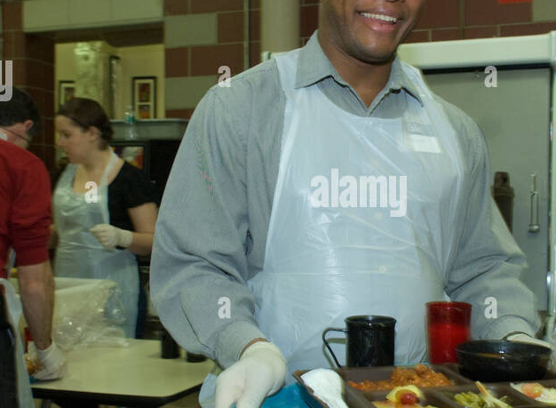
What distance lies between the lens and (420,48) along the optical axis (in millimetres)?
3685

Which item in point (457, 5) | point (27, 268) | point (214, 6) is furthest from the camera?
point (214, 6)

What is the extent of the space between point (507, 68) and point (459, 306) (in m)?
2.48

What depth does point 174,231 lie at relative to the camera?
4.66 ft

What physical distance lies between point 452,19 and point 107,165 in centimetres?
227

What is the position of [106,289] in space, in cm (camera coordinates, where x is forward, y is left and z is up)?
(328, 71, -36)

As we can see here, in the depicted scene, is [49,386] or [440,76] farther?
[440,76]

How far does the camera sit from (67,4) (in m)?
6.49

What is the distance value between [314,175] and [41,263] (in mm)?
1308

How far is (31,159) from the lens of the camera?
7.93 feet

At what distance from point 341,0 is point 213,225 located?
19.8 inches

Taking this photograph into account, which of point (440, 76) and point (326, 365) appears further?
point (440, 76)

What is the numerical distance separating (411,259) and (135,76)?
8.56 m

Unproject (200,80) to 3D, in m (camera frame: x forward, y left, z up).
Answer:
(5.62, 0.54, 0.88)

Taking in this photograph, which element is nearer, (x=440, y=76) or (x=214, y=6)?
(x=440, y=76)

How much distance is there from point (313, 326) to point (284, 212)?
224 millimetres

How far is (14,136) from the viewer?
253 cm

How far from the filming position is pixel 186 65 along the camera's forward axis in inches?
224

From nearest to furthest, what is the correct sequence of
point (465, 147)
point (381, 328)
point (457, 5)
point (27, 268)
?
point (381, 328)
point (465, 147)
point (27, 268)
point (457, 5)

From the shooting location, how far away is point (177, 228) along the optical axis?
1.42 m

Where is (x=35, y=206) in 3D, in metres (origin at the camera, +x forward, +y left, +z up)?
(2.41, 0.72, -0.01)

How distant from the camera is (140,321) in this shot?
12.2 ft

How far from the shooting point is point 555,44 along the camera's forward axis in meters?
3.45
